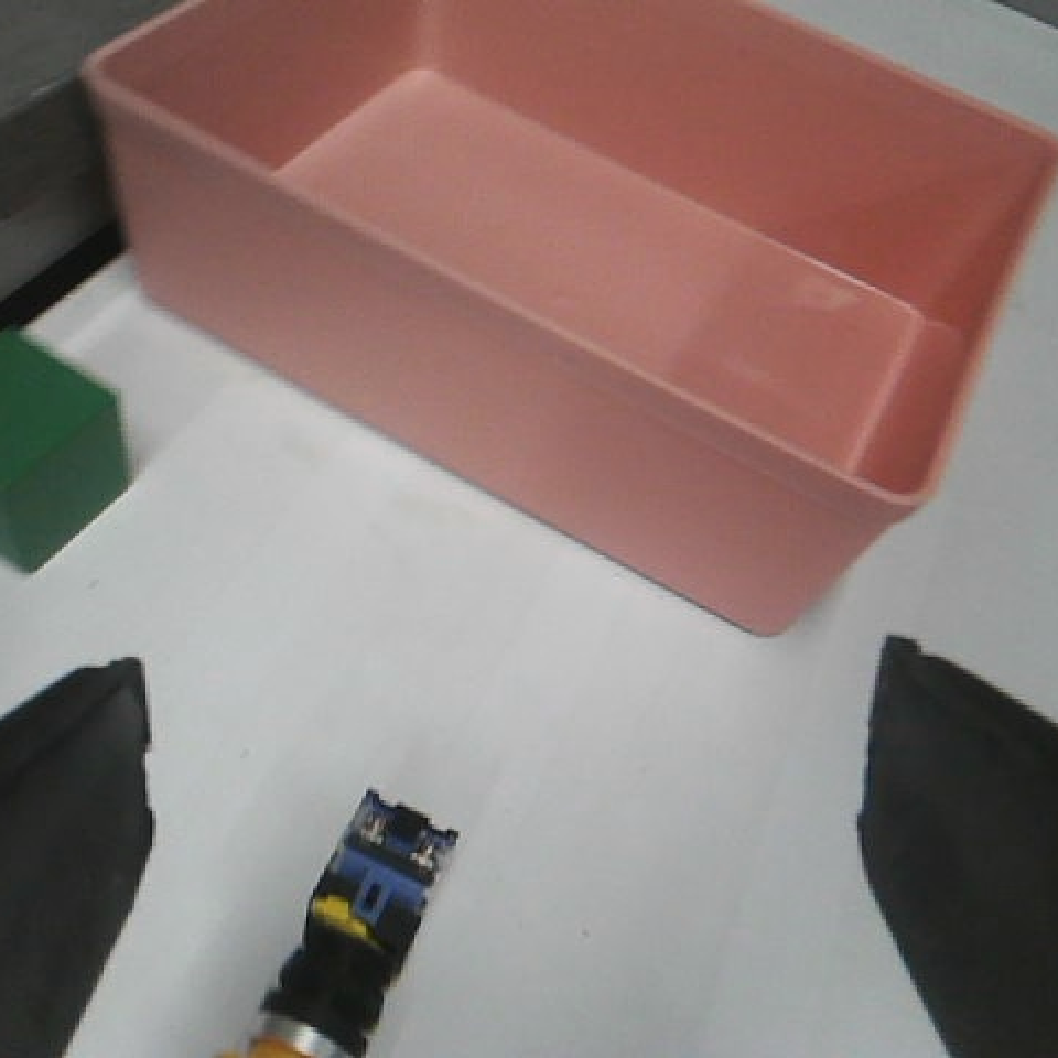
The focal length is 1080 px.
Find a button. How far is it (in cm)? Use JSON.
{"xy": [364, 918], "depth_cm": 27.9}
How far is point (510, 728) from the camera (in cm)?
35.8
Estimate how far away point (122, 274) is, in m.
0.452
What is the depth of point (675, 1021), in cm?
31.2
